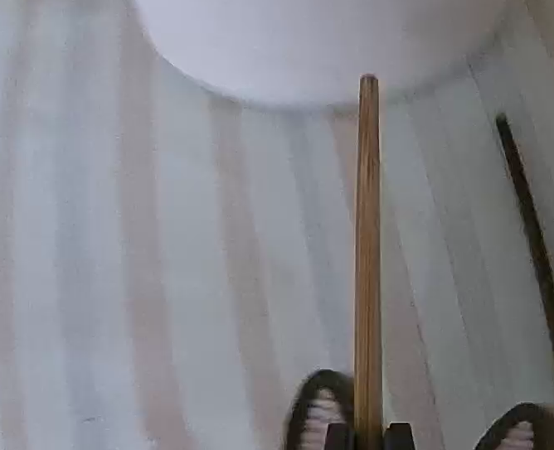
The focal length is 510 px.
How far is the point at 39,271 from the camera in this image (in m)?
0.21

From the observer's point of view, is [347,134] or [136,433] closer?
[136,433]

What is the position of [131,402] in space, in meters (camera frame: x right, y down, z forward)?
(-0.059, 0.067, 0.186)

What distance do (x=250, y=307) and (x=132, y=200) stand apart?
7.1 cm

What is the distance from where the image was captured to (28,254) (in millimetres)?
210

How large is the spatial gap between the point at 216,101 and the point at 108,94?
0.184 ft

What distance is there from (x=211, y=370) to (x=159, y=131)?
4.25 inches

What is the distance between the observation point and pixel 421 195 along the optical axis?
8.13 inches

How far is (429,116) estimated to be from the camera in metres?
0.22

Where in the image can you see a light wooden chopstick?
(369,256)

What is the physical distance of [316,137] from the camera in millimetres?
219

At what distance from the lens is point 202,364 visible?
0.19 meters

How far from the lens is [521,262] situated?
7.65 inches

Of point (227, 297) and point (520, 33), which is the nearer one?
point (227, 297)

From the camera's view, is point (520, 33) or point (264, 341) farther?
point (520, 33)

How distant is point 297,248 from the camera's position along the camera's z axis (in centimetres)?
20.2

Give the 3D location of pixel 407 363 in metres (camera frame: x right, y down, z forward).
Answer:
(0.049, 0.052, 0.183)

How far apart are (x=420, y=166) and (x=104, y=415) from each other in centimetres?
16.7
